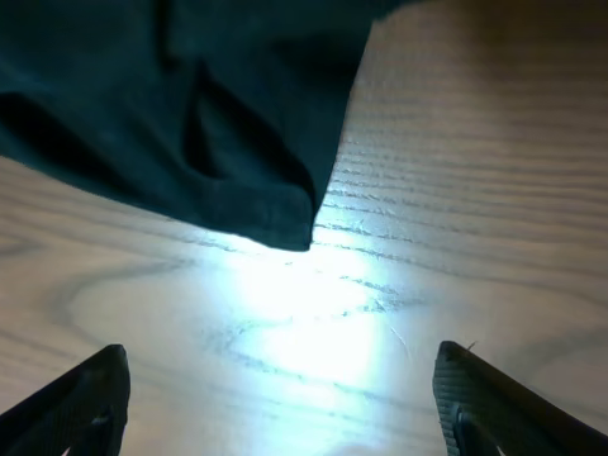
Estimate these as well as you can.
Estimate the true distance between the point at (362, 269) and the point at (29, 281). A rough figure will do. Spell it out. Seventeen centimetres.
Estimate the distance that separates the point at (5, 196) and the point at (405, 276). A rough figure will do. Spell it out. Nineteen centimetres.
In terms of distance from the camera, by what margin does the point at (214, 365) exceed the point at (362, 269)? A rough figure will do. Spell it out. Four centimetres.
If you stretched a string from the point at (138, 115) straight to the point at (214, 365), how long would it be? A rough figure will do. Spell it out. Thirteen centimetres.
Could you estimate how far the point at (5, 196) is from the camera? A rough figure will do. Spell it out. Nineteen centimetres.
